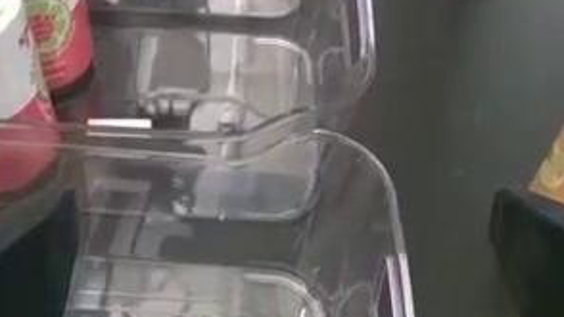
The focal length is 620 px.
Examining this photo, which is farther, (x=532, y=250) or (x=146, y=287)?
(x=146, y=287)

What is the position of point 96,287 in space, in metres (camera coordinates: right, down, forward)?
(-0.092, 0.064, 0.308)

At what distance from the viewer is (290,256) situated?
328 mm

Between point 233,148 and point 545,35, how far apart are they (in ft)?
0.95

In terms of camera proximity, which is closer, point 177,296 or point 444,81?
point 177,296

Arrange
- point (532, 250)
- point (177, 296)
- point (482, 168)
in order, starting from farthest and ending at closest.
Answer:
point (482, 168) → point (177, 296) → point (532, 250)

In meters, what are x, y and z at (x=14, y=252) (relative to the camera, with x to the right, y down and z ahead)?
(-0.036, 0.013, 0.082)

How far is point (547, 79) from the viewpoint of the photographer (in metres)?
0.42

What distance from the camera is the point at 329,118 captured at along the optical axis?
0.932ft

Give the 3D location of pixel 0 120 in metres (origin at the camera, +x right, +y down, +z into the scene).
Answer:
(-0.129, -0.017, 0.275)

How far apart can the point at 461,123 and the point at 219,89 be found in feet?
0.50

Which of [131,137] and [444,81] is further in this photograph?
[444,81]

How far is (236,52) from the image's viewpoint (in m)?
0.42

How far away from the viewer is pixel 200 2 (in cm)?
44.2

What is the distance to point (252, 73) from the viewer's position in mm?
405

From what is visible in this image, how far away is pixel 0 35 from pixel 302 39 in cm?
21.9

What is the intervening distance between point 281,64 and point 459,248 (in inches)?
6.37

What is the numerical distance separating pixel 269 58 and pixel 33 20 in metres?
0.16

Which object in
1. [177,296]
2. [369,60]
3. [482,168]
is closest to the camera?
[369,60]

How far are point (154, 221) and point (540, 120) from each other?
24.7 cm

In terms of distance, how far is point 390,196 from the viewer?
0.759 feet

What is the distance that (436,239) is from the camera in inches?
13.53

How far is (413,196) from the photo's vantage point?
35.8 centimetres
